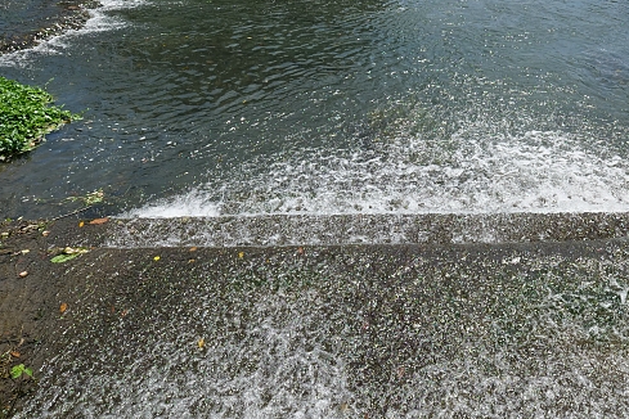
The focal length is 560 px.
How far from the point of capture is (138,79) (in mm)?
9489

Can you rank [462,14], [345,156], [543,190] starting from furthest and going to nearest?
[462,14] → [345,156] → [543,190]

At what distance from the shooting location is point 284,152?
276 inches

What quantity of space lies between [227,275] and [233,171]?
2003mm

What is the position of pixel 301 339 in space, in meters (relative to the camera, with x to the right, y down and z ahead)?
(-0.05, 0.95, 4.29)

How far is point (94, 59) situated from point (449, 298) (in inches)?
327

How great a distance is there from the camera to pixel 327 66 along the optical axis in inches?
378

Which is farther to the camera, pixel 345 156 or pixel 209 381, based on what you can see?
pixel 345 156

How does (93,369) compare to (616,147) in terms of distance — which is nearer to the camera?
(93,369)

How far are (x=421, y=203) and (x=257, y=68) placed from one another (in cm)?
500

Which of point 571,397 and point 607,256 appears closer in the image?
point 571,397

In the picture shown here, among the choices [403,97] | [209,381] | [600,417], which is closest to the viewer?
[600,417]

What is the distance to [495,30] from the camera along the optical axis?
427 inches

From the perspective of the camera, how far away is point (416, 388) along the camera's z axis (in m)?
3.81

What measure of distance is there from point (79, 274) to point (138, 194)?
1.41 metres

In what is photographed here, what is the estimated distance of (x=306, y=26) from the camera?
11625 millimetres

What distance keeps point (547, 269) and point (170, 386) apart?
3010 millimetres

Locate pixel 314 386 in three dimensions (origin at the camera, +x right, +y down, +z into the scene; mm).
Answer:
(39, 1184, 3950)

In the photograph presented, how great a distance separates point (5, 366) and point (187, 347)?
118 cm

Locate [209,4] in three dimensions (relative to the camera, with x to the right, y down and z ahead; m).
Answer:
(-2.33, -4.77, 13.18)

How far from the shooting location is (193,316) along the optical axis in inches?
182

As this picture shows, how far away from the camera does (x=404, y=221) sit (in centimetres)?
536

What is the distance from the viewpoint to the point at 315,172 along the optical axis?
6.50m
